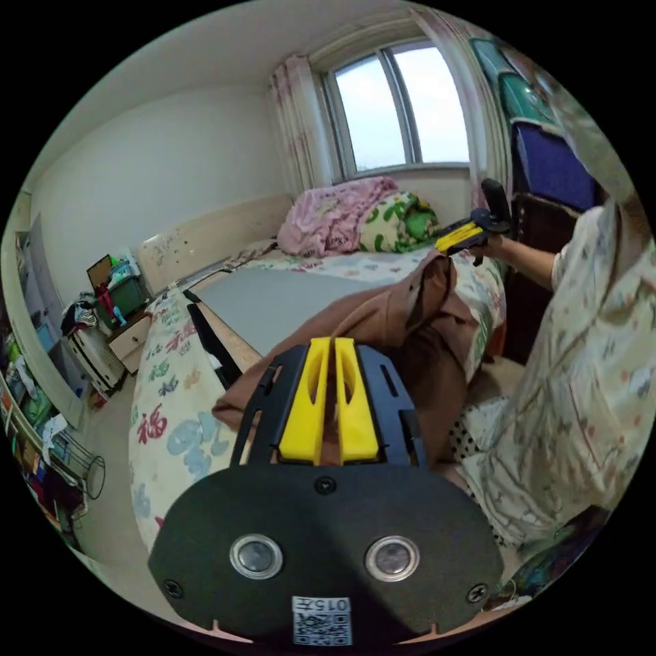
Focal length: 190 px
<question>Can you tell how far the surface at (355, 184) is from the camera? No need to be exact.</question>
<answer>The camera is 145 cm from the surface at (355, 184).</answer>
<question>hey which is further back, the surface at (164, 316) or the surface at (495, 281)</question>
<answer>The surface at (164, 316), I'd say.</answer>
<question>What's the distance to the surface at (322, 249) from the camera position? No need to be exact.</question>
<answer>It's 139 cm away.</answer>
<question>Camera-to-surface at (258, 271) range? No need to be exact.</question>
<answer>About 147 cm.</answer>
